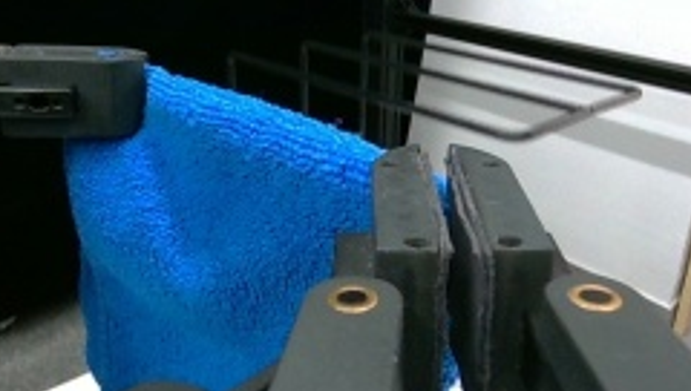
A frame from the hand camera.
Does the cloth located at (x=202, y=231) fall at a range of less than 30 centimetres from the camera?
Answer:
yes
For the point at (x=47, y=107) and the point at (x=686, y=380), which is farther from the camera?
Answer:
The point at (x=47, y=107) is the more distant one.
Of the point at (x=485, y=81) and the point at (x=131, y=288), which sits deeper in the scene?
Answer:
The point at (x=485, y=81).
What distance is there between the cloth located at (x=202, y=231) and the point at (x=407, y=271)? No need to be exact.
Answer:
I get 11 centimetres.
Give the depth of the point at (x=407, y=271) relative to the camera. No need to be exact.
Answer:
Somewhere near 8 centimetres.
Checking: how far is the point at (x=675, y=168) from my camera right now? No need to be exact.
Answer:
It's 134 centimetres away.
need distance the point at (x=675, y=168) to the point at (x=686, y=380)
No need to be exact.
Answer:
It's about 146 centimetres.
